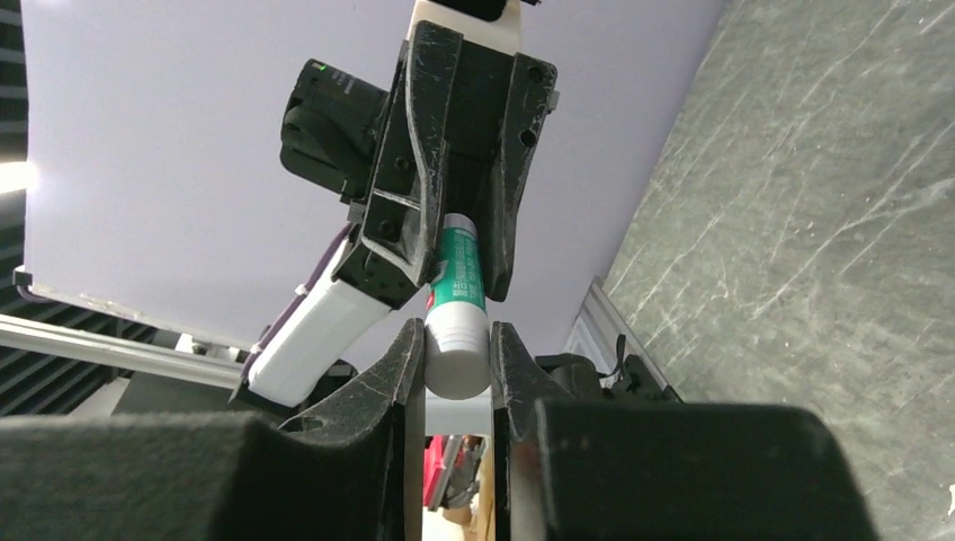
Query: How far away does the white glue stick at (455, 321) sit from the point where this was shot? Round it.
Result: 14 cm
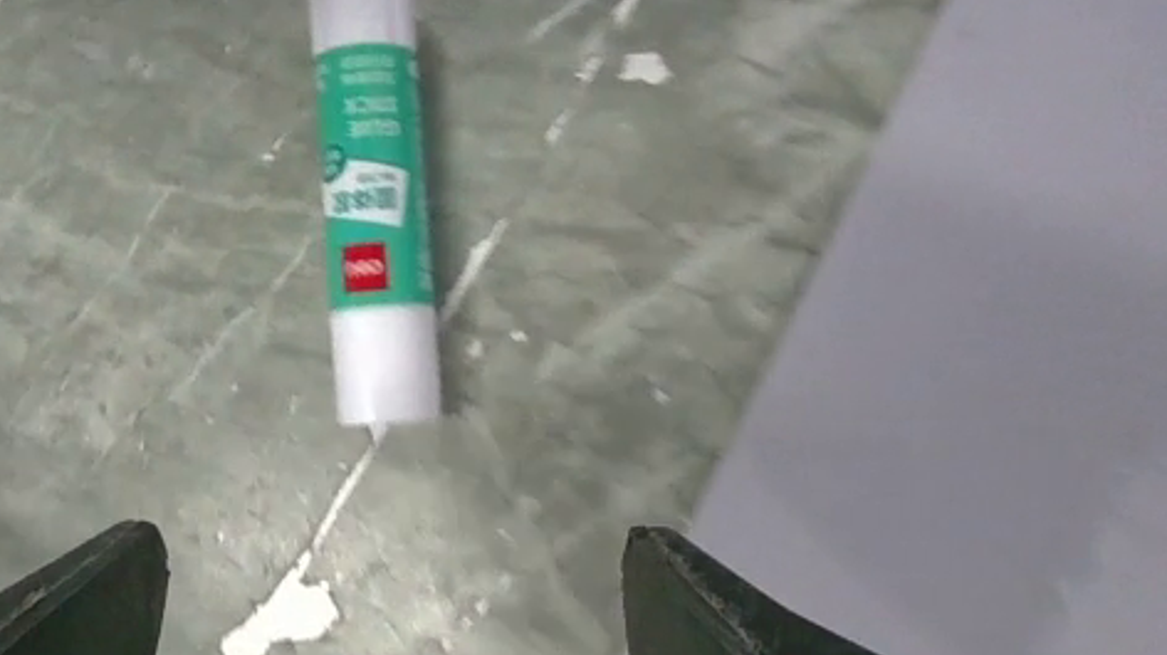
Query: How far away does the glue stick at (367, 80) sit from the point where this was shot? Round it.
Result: 19 cm
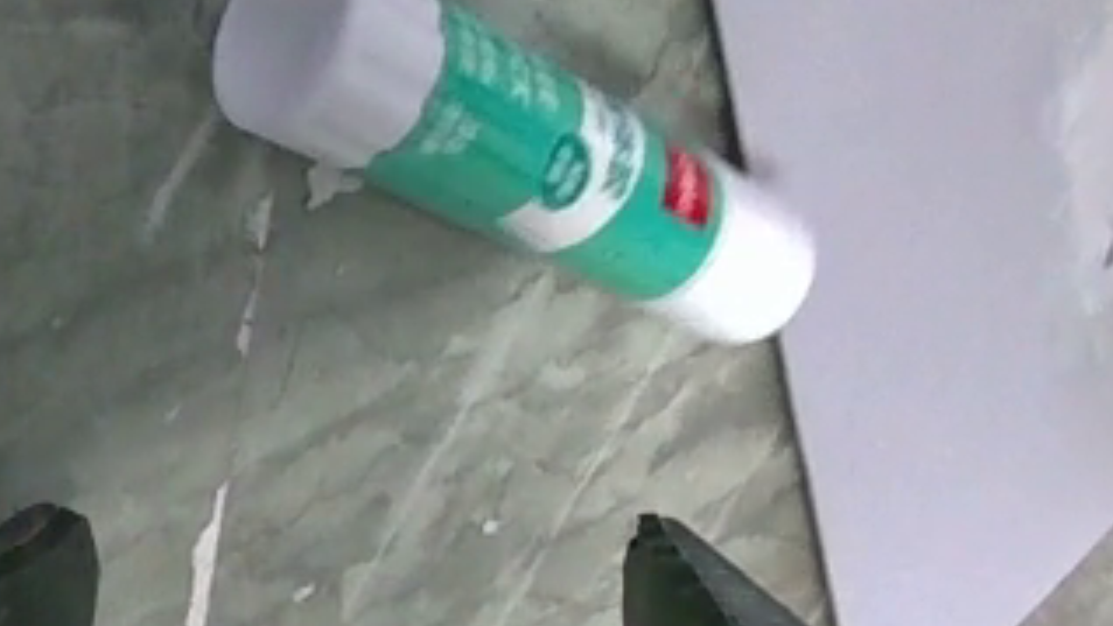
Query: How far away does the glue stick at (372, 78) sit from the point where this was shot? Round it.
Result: 14 cm
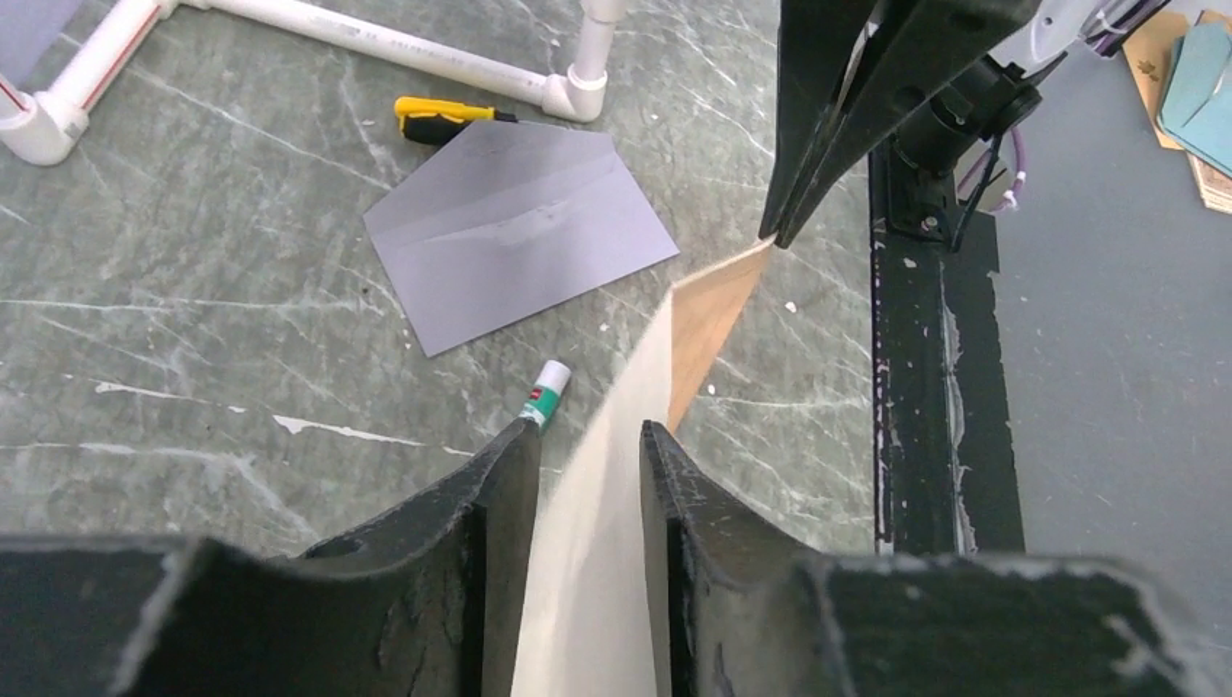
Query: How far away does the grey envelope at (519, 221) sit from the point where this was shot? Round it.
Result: 50 cm
